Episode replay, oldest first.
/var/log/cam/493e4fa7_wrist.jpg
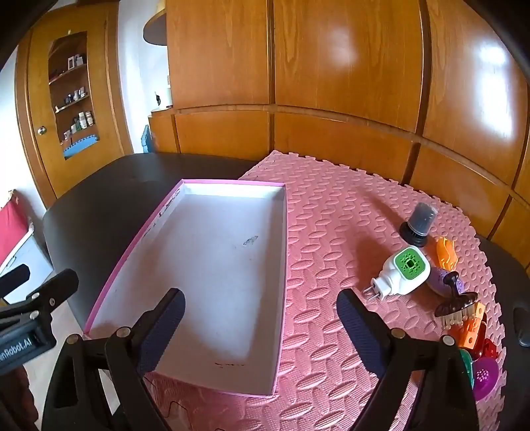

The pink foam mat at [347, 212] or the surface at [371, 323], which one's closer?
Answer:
the surface at [371, 323]
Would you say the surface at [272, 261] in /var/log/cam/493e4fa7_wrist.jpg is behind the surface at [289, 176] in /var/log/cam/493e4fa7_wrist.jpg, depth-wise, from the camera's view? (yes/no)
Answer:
no
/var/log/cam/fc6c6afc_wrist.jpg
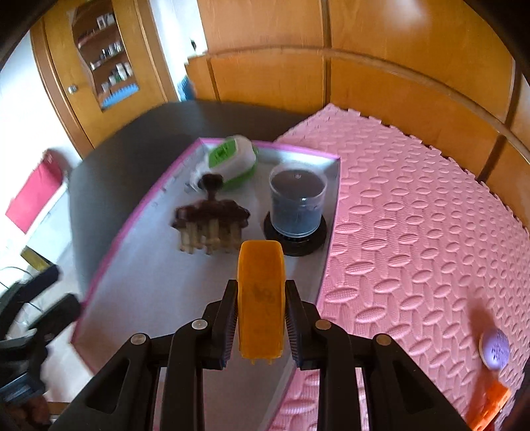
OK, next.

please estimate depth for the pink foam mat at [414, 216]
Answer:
18.7 centimetres
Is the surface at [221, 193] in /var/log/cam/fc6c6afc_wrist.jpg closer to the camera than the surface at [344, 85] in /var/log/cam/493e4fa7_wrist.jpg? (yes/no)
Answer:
yes
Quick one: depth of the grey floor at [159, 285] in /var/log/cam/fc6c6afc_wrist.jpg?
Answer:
16.9 centimetres
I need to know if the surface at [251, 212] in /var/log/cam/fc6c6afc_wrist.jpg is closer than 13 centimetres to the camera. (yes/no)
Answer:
no
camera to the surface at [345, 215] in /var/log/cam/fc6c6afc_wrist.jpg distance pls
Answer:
19.7 centimetres
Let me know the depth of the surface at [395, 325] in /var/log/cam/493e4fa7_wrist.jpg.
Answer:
17.4 centimetres
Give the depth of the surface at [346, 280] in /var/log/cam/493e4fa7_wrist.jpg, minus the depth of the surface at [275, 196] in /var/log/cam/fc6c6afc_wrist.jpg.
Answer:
8.5 centimetres
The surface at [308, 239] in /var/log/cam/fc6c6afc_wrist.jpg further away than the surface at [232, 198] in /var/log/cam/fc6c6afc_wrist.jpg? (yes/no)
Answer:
no
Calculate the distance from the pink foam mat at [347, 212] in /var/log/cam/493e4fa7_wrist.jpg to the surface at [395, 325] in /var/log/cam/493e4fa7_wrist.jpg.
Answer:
20.4 centimetres
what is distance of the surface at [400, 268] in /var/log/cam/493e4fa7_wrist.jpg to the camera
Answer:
18.9 centimetres
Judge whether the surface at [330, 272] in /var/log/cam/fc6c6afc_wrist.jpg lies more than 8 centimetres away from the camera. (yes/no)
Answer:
yes
